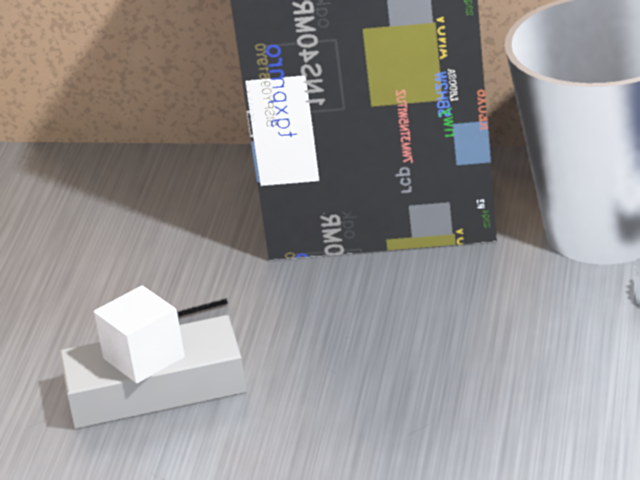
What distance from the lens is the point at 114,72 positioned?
42.41 inches

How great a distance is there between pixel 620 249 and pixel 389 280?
101 millimetres

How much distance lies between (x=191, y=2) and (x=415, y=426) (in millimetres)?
260

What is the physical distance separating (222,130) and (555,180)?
0.658ft

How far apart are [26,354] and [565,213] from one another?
238 millimetres

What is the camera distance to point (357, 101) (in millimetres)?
953

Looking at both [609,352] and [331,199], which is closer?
[609,352]

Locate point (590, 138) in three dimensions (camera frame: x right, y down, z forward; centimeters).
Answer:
(11.1, -4.2, 92.5)

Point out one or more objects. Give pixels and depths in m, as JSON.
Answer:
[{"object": "block", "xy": [139, 334], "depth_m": 0.894}]

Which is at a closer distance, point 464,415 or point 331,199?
point 464,415

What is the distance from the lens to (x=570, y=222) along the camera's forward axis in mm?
961

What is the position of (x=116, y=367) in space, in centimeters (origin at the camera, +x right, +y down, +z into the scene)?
(-8.3, 5.2, 91.3)

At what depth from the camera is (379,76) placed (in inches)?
37.25

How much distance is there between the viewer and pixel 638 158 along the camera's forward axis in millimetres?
933

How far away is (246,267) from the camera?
0.998 meters

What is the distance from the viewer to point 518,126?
1.051 m

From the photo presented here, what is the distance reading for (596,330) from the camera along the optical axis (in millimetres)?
931

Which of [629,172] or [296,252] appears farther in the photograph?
[296,252]
